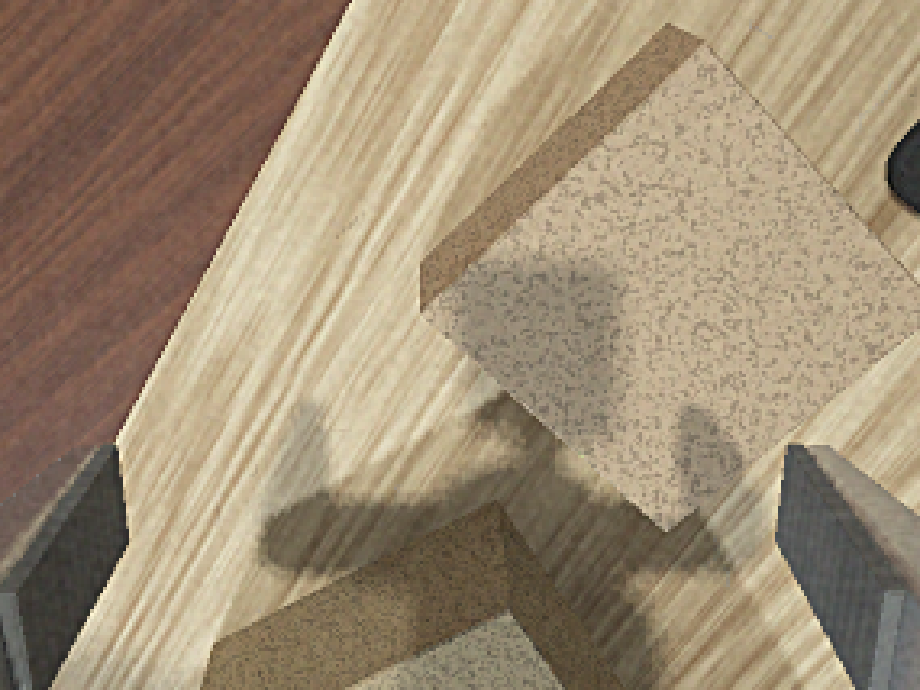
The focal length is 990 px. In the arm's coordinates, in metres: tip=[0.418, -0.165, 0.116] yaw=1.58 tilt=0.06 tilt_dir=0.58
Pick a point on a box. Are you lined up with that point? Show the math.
Box: at (669, 282)
Going straight down, the gripper lands at: (437, 200)
Offset right in the picture: about 0.059 m
Offset up in the picture: about -0.011 m
Picture right, in the arm's axes = (cos(yaw), sin(yaw)) = (cos(1.58), sin(1.58)) = (-0.009, 1.000)
Picture up, in the arm's axes = (-sin(yaw), cos(yaw)) = (-1.000, -0.009)
Move = offset right * picture right + offset up * picture up = 0.059 * (-0.009, 1.000) + (-0.011) * (-1.000, -0.009) = (0.010, 0.059) m
Target = tip + move = (0.418, -0.165) + (0.010, 0.059) = (0.428, -0.106) m
Length of the move = sqrt(0.010^2 + 0.059^2) = 0.060 m
Lined up (within 0.02 m)? 0.060 >= 0.02, so no
